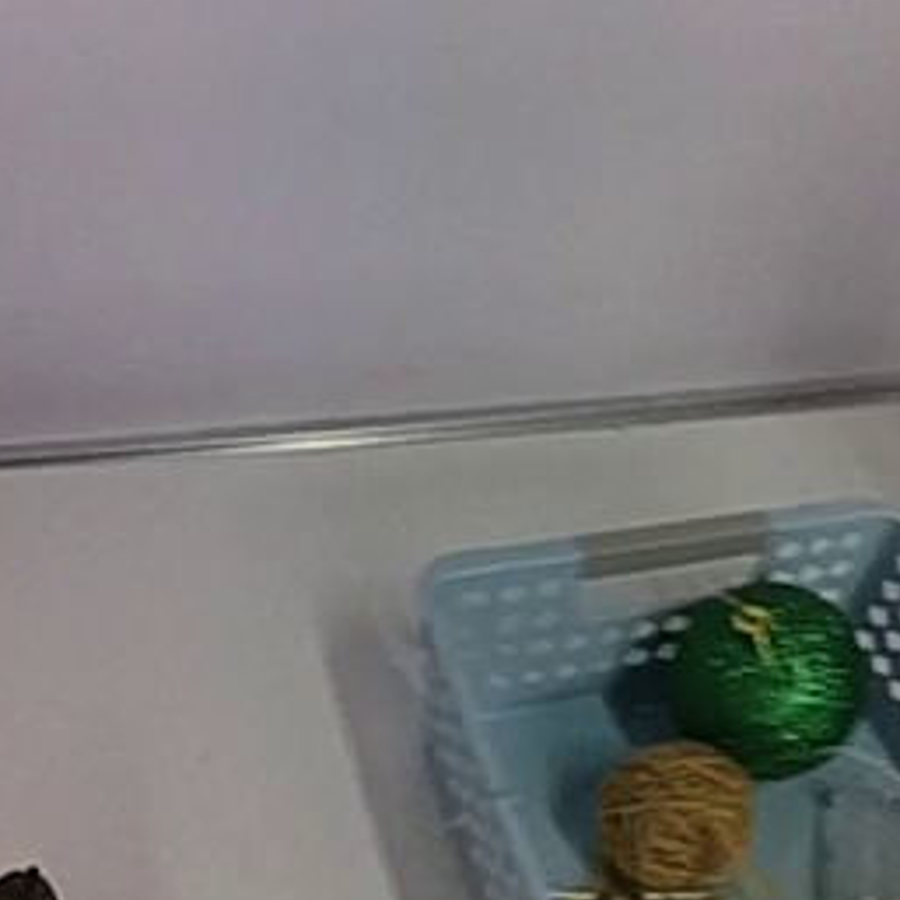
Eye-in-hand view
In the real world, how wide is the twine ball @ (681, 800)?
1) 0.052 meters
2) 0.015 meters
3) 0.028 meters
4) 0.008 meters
1

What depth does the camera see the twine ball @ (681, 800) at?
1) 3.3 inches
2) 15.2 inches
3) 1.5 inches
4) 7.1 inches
2

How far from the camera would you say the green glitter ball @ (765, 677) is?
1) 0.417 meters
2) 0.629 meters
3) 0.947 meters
1

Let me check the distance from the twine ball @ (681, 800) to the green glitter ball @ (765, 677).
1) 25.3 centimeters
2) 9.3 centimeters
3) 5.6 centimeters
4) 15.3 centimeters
3

